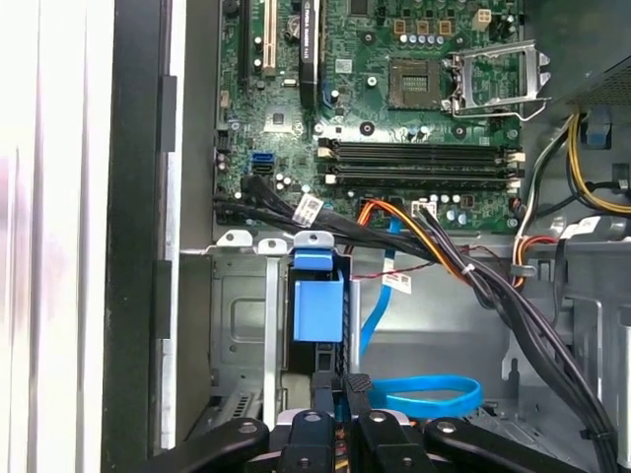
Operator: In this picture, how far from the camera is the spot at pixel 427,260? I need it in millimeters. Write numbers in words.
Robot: Two hundred sixty-nine millimetres.
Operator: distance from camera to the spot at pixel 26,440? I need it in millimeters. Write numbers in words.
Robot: Three hundred twenty-two millimetres.
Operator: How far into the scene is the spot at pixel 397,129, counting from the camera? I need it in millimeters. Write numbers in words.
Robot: Three hundred fourteen millimetres.
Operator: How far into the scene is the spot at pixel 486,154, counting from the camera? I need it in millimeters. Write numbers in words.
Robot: Three hundred seven millimetres.
